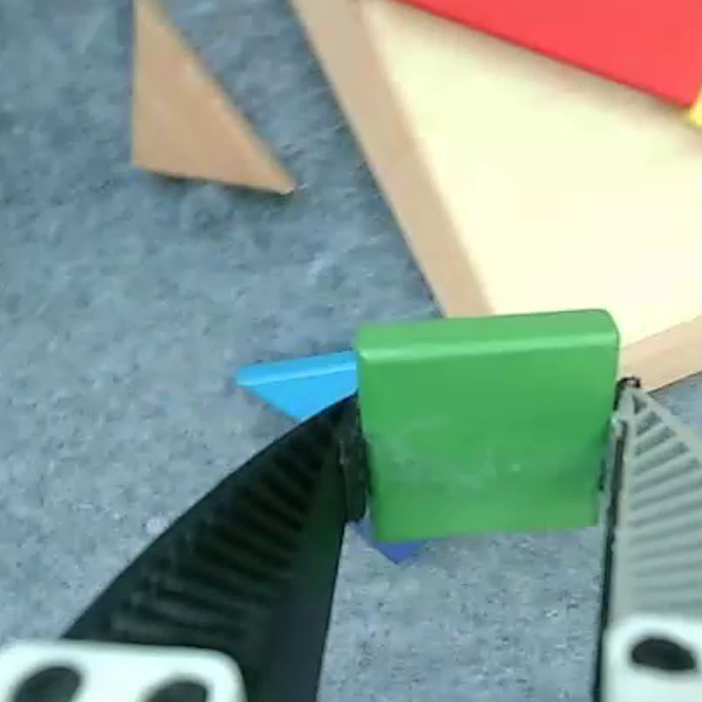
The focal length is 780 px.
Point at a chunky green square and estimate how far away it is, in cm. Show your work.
Pixel: (487, 424)
Endpoints: (362, 433), (610, 418)
Apparent size = sqrt((610 - 362)^2 + (433 - 418)^2) = 248 px
Real size ≈ 3.9 cm
Depth = focal length * real size / apparent size = 780 * 3.9 / 248 = 12.3 cm
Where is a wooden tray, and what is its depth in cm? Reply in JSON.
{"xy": [379, 148], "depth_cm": 16.4}
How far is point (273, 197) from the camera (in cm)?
17.7
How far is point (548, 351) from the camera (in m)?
0.117
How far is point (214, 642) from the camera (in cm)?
8.0
